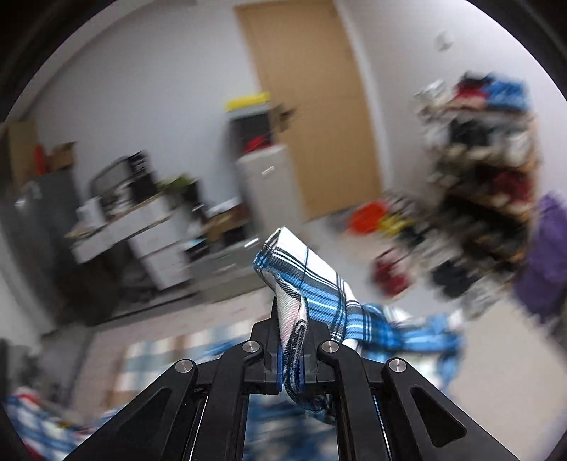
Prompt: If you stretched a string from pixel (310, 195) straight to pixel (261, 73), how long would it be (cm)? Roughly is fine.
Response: 109 cm

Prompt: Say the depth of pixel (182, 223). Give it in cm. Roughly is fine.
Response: 132 cm

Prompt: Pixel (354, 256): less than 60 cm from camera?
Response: No

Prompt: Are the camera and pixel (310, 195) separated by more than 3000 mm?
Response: No

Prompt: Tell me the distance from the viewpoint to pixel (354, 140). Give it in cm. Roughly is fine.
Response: 167 cm

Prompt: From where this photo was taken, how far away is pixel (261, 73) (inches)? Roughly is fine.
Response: 50 in

